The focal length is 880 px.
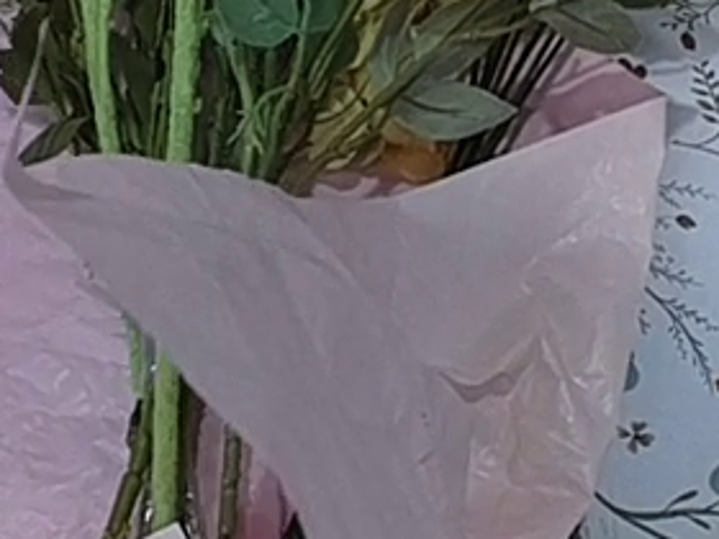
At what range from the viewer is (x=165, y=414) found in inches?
9.17

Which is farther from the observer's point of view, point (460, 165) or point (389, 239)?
point (460, 165)

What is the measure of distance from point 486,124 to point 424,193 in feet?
0.131

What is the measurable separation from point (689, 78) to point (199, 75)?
19.1cm

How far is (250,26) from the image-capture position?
241 millimetres

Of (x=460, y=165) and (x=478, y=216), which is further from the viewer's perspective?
(x=460, y=165)

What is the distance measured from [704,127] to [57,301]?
0.801ft

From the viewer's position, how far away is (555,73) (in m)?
0.302

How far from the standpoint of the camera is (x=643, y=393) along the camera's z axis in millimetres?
265

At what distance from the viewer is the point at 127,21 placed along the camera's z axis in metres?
0.312

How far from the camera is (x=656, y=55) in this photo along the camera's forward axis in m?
0.332

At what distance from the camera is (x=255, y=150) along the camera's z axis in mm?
248

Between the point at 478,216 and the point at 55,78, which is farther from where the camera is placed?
the point at 55,78

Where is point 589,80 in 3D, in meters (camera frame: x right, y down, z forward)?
(0.083, -0.070, 0.308)

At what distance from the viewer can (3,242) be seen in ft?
0.963

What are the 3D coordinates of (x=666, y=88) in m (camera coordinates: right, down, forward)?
(0.119, -0.072, 0.324)

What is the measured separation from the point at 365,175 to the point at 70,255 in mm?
104

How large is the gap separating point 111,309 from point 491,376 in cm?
12.8

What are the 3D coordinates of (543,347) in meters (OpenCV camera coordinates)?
(0.050, 0.021, 0.233)

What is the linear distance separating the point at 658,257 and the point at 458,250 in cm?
8.3

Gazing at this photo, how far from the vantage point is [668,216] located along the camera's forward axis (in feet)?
0.970
